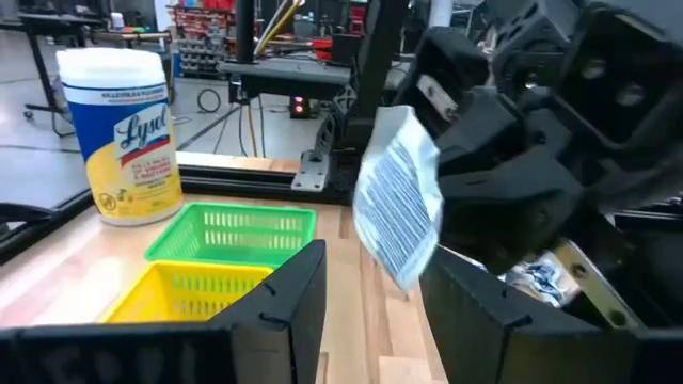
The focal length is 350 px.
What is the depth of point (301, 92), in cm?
90.2
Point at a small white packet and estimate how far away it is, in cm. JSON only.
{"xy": [397, 196], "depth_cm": 9.9}
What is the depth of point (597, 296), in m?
0.133
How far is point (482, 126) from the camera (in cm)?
15.1
